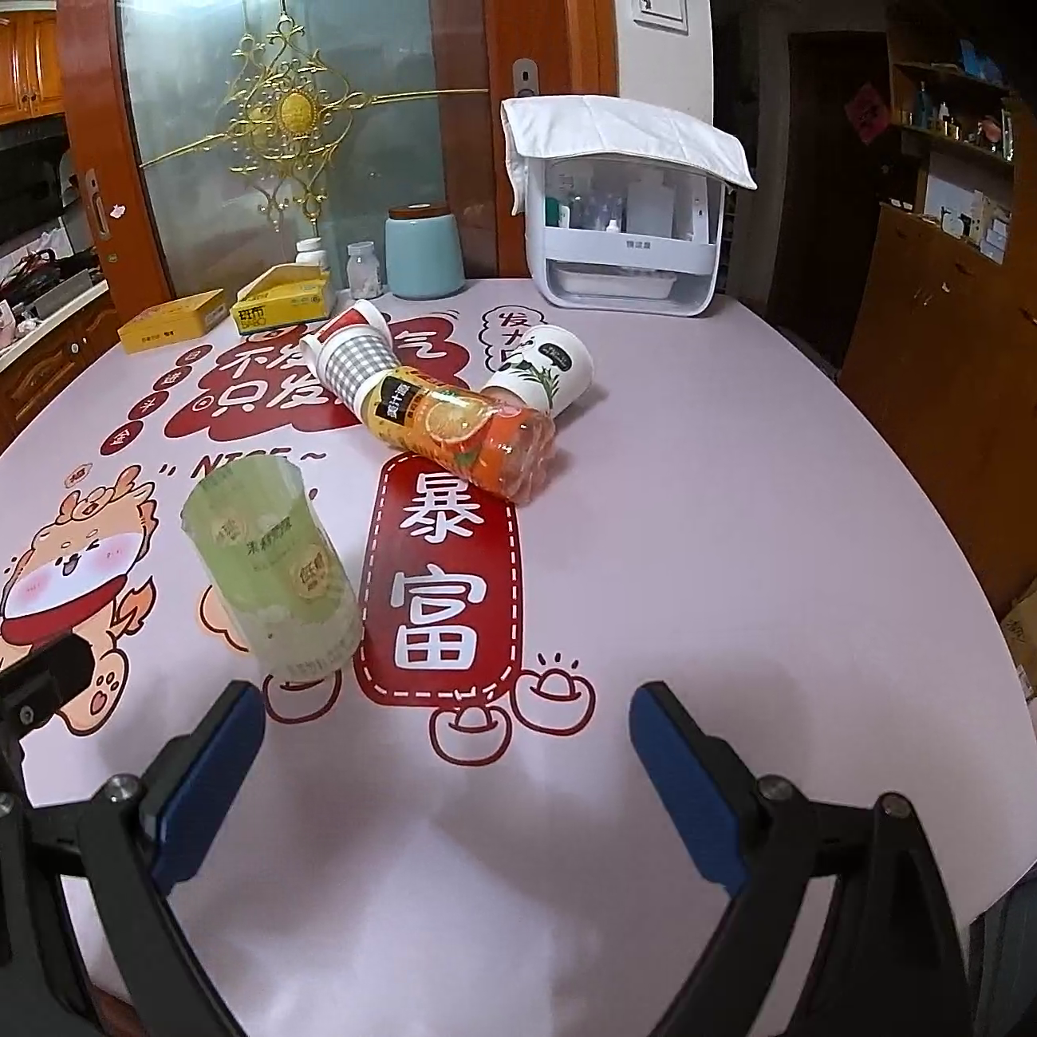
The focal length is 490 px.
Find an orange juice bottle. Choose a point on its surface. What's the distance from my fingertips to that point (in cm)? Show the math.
Where the fingertips would meet: pixel (451, 683), depth ≈ 12.9 cm
Orange juice bottle: pixel (495, 444), depth ≈ 29.2 cm
Forward = object depth - fingertip depth = 29.2 - 12.9 = 16.3 cm
Right of the fingertips ≈ 2.8 cm
Down from the fingertips ≈ -10.0 cm
Distance = √(forward² + right² + down²) = √(16.3² + 2.8² + (-10.0)²) = 19.3 cm
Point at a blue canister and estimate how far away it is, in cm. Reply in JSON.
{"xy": [420, 246], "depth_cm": 57.7}
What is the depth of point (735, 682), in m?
0.228
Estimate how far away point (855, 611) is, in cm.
24.5
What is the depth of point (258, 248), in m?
0.700
